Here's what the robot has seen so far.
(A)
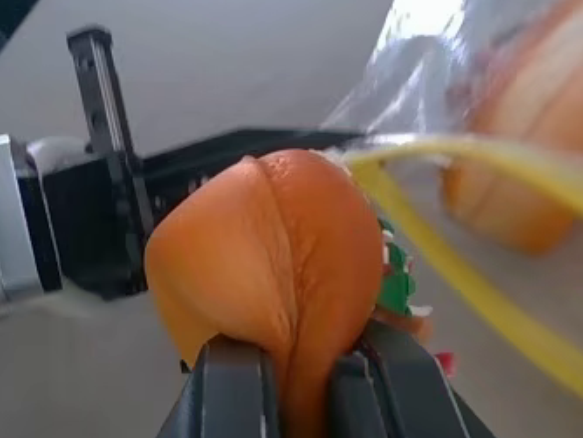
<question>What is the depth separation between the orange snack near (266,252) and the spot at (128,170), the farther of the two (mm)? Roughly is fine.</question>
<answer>119mm</answer>
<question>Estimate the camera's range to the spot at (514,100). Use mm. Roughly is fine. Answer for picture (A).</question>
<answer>213mm</answer>
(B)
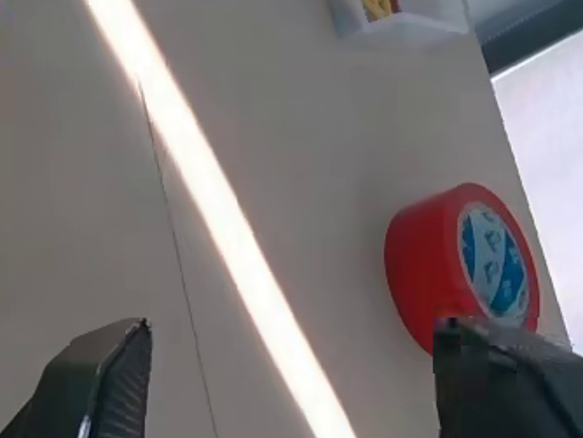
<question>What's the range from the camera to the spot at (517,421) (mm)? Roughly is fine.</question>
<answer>73mm</answer>
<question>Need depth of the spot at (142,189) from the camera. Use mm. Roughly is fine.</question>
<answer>295mm</answer>
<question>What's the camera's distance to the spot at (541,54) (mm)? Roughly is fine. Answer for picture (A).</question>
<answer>213mm</answer>
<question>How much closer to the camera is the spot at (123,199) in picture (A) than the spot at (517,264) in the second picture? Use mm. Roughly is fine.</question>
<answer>248mm</answer>
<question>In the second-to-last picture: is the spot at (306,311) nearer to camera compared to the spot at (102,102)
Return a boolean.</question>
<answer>true</answer>
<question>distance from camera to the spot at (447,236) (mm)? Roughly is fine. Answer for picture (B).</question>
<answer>398mm</answer>
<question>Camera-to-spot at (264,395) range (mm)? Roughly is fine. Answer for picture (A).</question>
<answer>70mm</answer>
